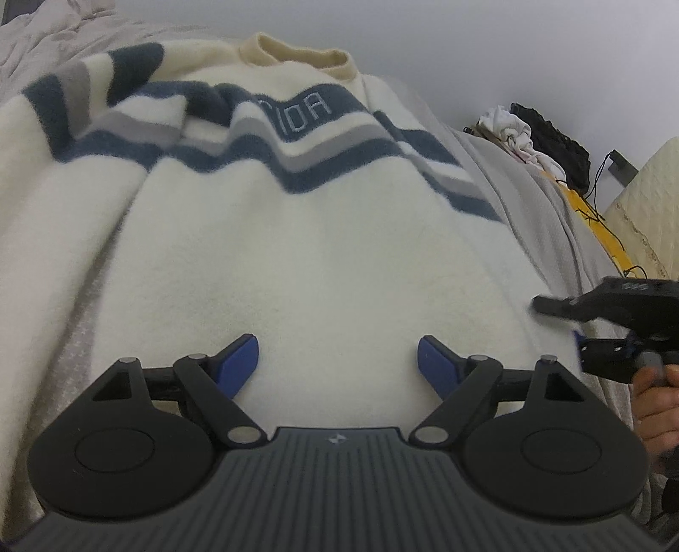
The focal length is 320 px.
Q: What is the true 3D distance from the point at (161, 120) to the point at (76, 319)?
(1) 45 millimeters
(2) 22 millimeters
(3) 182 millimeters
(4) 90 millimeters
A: (3)
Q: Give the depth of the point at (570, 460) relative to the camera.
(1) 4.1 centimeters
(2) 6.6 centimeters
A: (1)
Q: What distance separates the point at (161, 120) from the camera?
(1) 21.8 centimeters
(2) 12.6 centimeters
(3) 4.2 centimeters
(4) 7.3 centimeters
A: (1)
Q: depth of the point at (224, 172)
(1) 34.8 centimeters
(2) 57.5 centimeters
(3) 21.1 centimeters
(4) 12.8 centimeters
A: (3)
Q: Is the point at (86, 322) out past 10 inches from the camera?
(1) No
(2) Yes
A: (1)
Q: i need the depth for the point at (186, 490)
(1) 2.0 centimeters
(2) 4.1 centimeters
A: (2)
